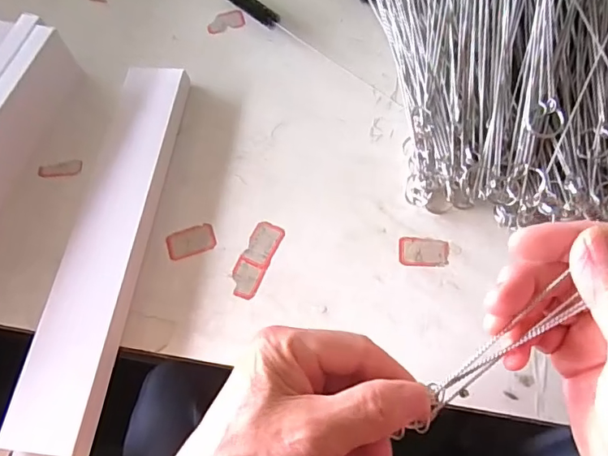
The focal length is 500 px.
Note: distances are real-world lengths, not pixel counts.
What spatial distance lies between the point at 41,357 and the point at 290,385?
0.647ft

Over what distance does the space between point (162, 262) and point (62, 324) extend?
0.257 ft

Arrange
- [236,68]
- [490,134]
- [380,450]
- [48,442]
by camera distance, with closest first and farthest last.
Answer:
1. [380,450]
2. [48,442]
3. [490,134]
4. [236,68]

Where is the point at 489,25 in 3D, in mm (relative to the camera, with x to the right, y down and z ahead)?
(142, -155, 379)

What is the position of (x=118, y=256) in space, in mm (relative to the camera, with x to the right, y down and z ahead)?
(-132, 21, 358)

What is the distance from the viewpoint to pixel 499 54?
14.63 inches

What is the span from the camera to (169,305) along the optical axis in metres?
0.362

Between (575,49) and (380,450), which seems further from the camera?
(575,49)

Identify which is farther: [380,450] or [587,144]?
[587,144]

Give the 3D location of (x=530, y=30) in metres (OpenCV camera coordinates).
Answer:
(0.169, -0.147, 0.368)

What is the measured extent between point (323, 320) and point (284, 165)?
0.134 m

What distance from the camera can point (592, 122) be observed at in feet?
1.136

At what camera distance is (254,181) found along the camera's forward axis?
40.5cm

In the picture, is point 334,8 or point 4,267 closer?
point 4,267

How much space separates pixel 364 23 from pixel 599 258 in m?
0.339

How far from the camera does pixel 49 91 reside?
1.382 ft

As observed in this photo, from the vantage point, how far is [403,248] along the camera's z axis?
36.9 cm

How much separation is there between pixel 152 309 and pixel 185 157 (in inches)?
5.17

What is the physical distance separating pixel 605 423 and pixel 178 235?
0.978ft

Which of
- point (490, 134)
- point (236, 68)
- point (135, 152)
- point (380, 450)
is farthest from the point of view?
point (236, 68)

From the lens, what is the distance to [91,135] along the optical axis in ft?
1.502

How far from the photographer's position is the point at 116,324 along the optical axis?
34.8 cm

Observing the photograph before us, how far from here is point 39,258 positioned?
411 mm
